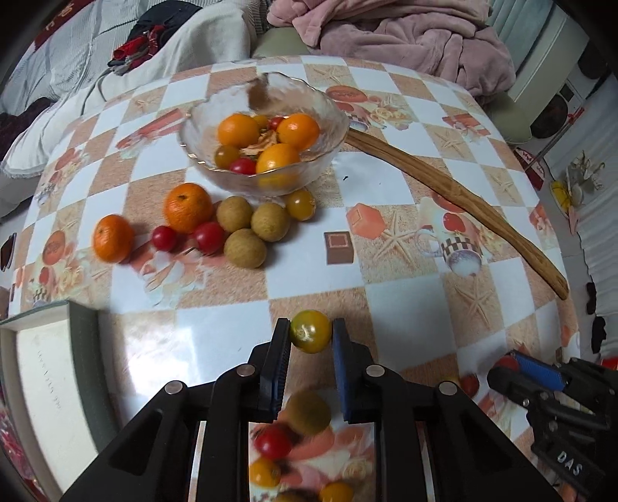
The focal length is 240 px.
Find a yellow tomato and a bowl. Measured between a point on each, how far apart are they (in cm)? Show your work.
Yellow tomato: pixel (310, 331), depth ≈ 11.0 cm
Bowl: pixel (328, 104), depth ≈ 16.5 cm
Difference in the image plane ≈ 16.4 cm
Depth difference = 16.5 - 11.0 = 5.5 cm
Total distance = √(difference in the image plane² + depth difference²) = √(16.4² + 5.5²) = 17.3 cm
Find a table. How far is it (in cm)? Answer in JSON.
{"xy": [406, 309], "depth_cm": 15.8}
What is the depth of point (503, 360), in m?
0.115
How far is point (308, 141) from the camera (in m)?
0.170
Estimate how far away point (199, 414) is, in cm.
6.5
